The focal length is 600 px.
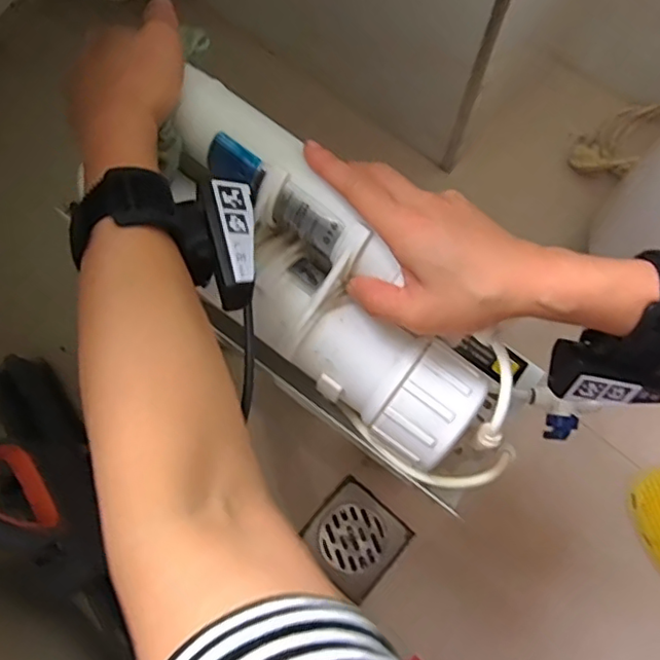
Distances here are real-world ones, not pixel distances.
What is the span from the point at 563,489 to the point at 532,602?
5.12 inches

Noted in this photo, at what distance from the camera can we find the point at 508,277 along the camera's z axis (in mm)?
301

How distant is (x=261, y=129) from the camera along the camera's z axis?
0.368 metres

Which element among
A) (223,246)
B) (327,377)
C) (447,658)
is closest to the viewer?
(223,246)

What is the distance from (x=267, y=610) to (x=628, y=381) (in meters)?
0.252

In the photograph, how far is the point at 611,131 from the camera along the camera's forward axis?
0.850 meters

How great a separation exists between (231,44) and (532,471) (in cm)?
72.7

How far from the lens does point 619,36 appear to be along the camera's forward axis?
81.0 centimetres

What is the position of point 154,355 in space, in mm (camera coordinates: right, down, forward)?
(-71, 10, 241)

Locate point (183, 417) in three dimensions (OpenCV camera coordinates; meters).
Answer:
(-0.057, 0.034, 0.231)

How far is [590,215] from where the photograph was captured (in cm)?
79.2

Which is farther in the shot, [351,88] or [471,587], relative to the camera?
[351,88]

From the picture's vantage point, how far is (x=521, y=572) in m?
0.673

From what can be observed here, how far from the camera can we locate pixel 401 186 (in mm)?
342

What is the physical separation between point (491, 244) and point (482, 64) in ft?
1.347

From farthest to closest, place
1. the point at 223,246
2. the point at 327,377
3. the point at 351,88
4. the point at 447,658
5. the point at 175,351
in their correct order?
the point at 351,88, the point at 447,658, the point at 327,377, the point at 223,246, the point at 175,351

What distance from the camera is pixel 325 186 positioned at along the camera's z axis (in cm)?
34.8

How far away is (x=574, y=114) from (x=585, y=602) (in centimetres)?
64.7

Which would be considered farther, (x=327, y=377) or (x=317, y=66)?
(x=317, y=66)

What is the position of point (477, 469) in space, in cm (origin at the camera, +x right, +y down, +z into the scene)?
(10.4, 9.8, 42.2)

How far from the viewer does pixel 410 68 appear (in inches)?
27.67

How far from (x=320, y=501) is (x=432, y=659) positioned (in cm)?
20.9

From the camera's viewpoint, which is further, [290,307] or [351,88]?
[351,88]
